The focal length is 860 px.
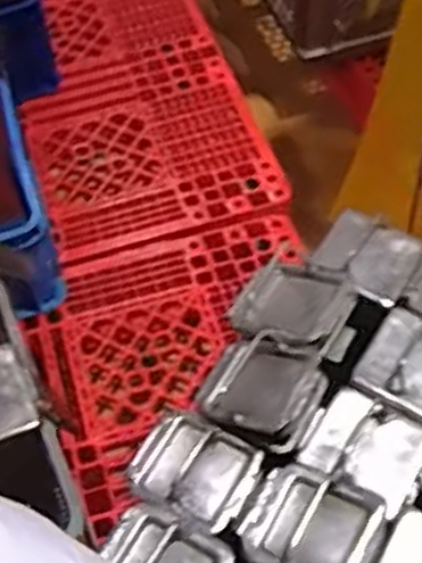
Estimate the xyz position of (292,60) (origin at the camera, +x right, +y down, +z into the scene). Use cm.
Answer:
(20.4, -55.0, 219.5)

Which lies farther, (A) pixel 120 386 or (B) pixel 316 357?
(A) pixel 120 386

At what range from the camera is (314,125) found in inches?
87.23

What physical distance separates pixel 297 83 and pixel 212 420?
151.1cm

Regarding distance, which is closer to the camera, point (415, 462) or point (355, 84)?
point (415, 462)

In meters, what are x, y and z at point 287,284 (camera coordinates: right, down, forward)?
(0.083, 0.004, 0.942)

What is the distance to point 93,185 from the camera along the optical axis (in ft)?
6.048

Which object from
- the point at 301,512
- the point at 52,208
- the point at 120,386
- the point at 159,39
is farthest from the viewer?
the point at 159,39

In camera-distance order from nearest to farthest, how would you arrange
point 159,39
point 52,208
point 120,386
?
1. point 120,386
2. point 52,208
3. point 159,39

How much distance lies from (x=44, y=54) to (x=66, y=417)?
926mm

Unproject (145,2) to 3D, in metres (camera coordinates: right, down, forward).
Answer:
(-0.164, -0.686, 2.160)

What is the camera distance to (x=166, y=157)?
6.165 feet

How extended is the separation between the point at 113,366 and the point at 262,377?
2.505 ft

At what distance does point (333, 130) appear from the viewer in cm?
222.8

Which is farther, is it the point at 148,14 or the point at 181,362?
the point at 148,14

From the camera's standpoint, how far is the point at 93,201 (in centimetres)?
180.9

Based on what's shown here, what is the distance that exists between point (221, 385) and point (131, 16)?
4.831 feet

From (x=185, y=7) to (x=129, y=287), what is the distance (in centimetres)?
80.5

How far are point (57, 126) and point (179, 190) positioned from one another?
346 millimetres

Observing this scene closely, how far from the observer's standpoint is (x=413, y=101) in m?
1.648

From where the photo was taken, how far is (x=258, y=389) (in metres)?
0.870

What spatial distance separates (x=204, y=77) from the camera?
2013mm

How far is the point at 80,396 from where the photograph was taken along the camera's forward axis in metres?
1.582
